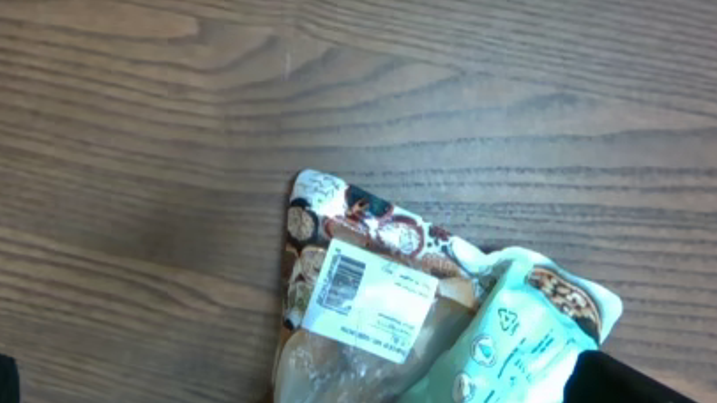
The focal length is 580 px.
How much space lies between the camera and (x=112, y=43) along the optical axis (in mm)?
268

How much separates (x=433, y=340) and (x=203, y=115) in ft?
0.483

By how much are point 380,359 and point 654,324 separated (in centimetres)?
13.5

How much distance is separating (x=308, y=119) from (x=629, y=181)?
155mm

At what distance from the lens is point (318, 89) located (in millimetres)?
276

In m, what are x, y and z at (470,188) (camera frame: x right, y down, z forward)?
(0.052, -0.007, 0.282)

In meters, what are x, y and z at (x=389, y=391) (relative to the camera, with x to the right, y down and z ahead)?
(0.012, 0.078, 0.243)

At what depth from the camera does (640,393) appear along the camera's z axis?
0.084 meters

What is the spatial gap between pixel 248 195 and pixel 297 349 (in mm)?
78

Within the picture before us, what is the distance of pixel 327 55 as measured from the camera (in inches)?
10.90

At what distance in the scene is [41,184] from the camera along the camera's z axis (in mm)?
265

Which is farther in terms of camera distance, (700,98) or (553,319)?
(700,98)

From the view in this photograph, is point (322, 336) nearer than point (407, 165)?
Yes

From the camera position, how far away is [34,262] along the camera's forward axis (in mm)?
264

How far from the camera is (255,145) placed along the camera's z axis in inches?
10.77

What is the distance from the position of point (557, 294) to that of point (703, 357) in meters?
0.084

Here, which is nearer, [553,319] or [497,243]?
[553,319]

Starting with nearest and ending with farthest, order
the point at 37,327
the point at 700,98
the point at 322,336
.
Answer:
the point at 322,336, the point at 37,327, the point at 700,98

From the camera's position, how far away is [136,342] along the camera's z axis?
26.8 centimetres

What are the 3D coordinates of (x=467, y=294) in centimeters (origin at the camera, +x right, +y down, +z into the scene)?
(4.5, 3.9, 25.3)

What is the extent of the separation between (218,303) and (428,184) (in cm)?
11.5

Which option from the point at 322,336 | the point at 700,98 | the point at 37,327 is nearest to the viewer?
the point at 322,336

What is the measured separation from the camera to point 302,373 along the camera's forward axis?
237 mm
